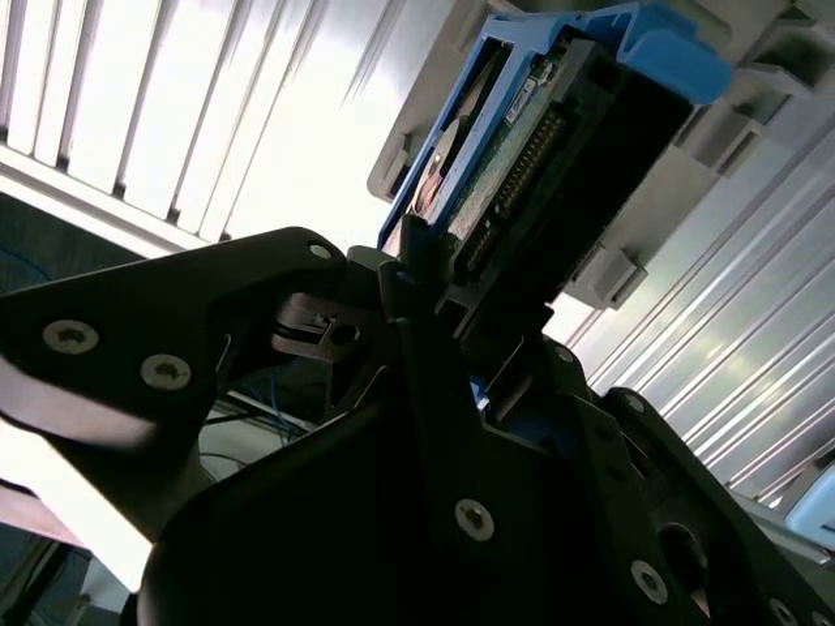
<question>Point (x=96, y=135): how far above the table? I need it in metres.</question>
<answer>0.000 m</answer>
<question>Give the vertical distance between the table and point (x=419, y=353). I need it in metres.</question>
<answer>0.277 m</answer>
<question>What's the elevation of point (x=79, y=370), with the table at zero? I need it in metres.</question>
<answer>0.300 m</answer>
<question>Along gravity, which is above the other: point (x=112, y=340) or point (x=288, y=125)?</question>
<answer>point (x=112, y=340)</answer>
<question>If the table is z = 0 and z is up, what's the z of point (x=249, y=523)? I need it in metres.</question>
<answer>0.313 m</answer>
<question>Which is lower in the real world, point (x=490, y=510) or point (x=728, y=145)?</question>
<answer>point (x=728, y=145)</answer>
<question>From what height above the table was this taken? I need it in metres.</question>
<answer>0.352 m</answer>
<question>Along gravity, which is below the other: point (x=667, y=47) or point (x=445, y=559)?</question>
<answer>point (x=667, y=47)</answer>
